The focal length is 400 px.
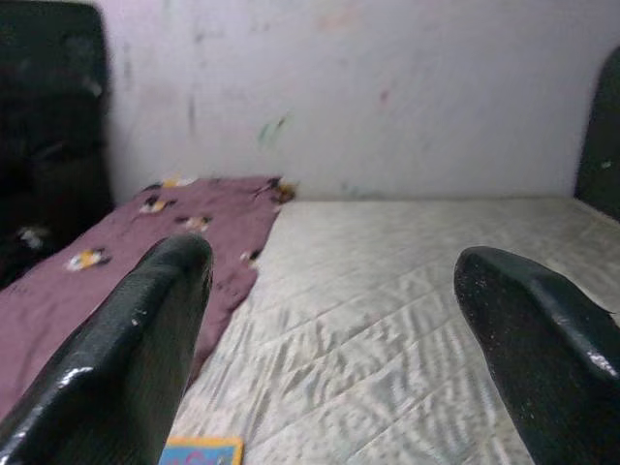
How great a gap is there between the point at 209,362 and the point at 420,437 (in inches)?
14.96

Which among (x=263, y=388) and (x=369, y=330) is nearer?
(x=263, y=388)

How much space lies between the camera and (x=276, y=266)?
103.9 centimetres

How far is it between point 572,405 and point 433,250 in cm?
107.3

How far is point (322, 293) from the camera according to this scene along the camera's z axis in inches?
36.00

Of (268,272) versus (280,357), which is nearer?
(280,357)

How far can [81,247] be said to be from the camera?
3.809 feet

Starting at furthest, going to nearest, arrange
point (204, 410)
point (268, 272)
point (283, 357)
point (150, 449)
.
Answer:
point (268, 272) > point (283, 357) > point (204, 410) > point (150, 449)

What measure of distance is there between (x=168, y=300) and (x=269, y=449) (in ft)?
1.837

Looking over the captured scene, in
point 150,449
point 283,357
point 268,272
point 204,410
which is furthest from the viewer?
point 268,272

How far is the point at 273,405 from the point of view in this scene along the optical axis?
0.621 metres

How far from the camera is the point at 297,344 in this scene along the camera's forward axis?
2.468ft

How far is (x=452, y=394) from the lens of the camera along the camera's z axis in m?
0.622

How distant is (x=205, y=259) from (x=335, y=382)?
0.618 metres

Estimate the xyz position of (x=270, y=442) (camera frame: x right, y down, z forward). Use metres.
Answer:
(-0.059, 0.298, 0.560)

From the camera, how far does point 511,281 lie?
0.254 ft

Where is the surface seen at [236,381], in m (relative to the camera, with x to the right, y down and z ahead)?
(-0.128, 0.252, 0.671)

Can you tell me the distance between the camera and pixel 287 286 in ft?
3.112

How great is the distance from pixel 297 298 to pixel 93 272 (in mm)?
555

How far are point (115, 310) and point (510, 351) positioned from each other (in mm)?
74

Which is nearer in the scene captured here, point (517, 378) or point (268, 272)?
point (517, 378)

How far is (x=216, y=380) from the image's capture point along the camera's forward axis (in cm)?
67.6

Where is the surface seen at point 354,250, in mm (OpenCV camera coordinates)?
(118, 50, 1112)
